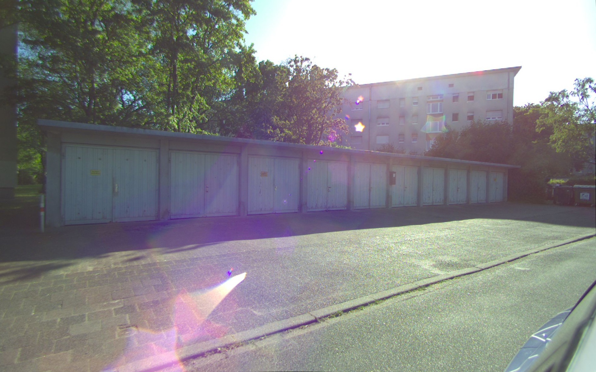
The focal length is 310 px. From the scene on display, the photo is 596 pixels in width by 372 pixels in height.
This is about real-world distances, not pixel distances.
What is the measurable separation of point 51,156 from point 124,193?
2058mm

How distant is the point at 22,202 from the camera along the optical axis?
525 inches

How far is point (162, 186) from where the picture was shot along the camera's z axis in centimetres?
1003

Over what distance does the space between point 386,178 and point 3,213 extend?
15757 mm

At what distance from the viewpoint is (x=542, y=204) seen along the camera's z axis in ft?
67.0

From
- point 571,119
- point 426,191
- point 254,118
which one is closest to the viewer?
point 426,191

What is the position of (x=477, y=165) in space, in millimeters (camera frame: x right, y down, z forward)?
(12807, -1157, 21551)

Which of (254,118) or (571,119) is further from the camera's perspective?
(571,119)

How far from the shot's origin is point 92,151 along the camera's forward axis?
9.08m

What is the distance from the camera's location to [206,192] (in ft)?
36.2

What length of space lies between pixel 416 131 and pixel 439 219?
120ft

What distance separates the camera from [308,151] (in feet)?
43.6

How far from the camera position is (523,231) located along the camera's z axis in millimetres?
9959

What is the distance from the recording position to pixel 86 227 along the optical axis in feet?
27.4

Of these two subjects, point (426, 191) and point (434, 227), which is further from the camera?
point (426, 191)

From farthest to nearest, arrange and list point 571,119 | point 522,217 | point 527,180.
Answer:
point 571,119, point 527,180, point 522,217

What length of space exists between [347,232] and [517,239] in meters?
4.76

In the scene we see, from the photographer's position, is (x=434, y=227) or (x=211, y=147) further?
(x=211, y=147)

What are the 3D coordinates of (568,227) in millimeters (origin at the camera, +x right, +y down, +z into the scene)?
(9933, 1579, 11139)

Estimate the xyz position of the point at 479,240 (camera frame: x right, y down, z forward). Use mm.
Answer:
(4992, 1498, 8291)

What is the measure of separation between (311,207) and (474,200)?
1433 cm

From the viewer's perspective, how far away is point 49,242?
6.49 meters

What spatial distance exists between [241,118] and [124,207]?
23.4 metres
